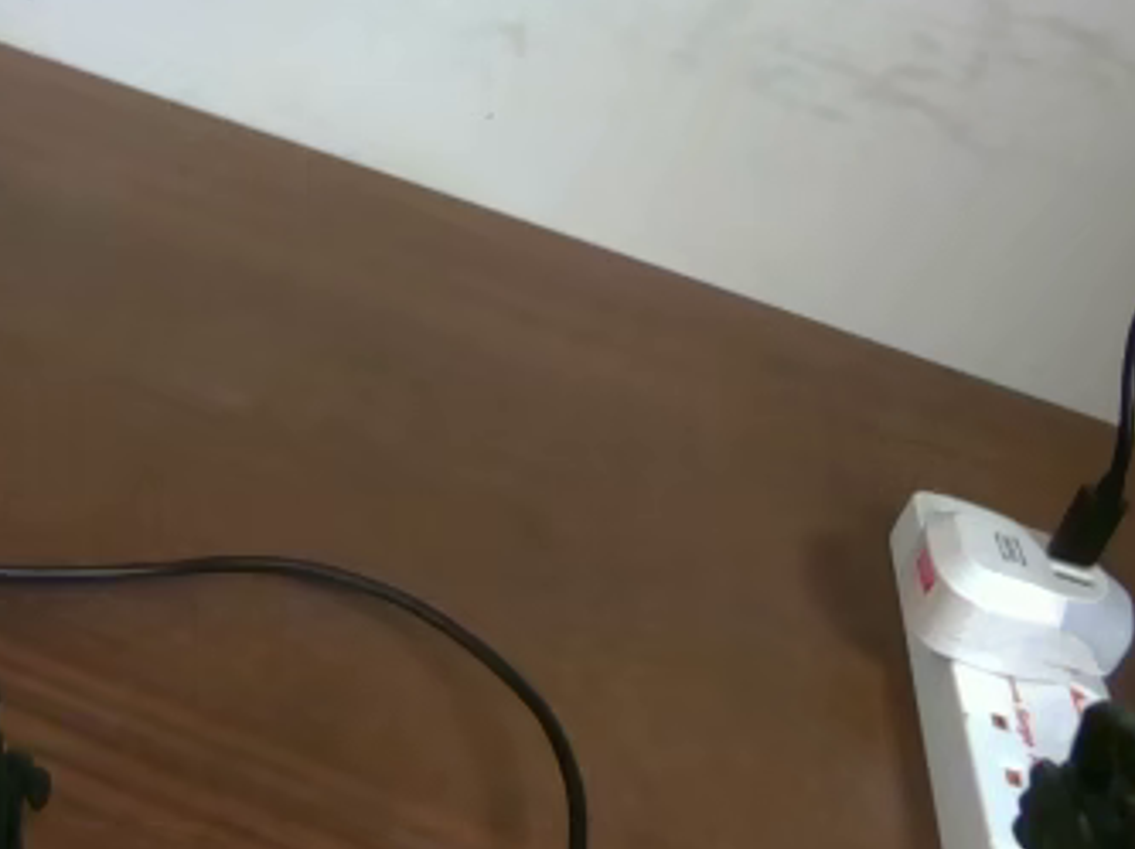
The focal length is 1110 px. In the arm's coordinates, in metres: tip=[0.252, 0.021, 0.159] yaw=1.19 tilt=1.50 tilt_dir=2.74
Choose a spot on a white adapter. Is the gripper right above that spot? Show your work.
White adapter: at (1017, 622)
Where the gripper would land: below the image
Offset right in the image ≈ 0.193 m
Offset up in the image ≈ 0.200 m
Image right, in the arm's axes = (cos(yaw), sin(yaw)) = (cos(1.19), sin(1.19)) = (0.372, 0.928)
Image up, in the arm's axes = (-sin(yaw), cos(yaw)) = (-0.928, 0.372)
Move = offset right × image right + offset up × image up = 0.193 × (0.372, 0.928) + 0.200 × (-0.928, 0.372) = (-0.114, 0.254) m
Target = tip + move = (0.252, 0.021) + (-0.114, 0.254) = (0.138, 0.275) m
Length of the move = √((-0.114)² + 0.254²) = 0.278 m
Lined up (within 0.02 m)? 0.278 ≥ 0.02, so no
